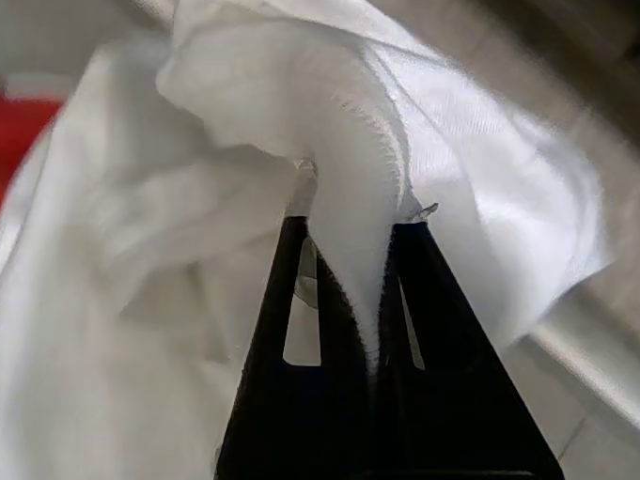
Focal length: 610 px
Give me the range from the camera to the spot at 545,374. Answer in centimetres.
Approximately 63.8 centimetres
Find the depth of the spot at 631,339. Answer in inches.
Approximately 15.2 inches
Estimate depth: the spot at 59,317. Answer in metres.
Approximately 0.163 metres
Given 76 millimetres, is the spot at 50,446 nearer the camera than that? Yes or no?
No
